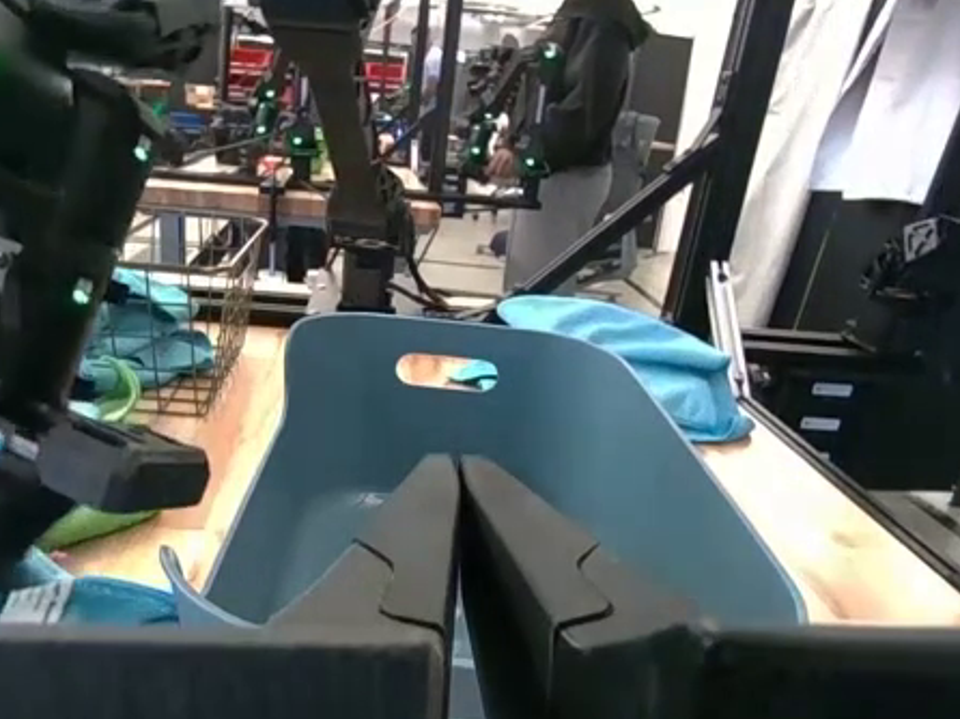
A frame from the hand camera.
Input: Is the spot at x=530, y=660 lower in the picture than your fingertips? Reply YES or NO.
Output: YES.
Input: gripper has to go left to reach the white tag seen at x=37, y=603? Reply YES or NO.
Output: YES.
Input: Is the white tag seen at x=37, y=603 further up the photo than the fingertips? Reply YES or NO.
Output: NO.
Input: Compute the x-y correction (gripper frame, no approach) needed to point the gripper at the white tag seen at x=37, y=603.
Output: Shift 153 mm to the left and 124 mm down.
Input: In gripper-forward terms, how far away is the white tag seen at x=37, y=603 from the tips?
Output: That'd be 128 mm.
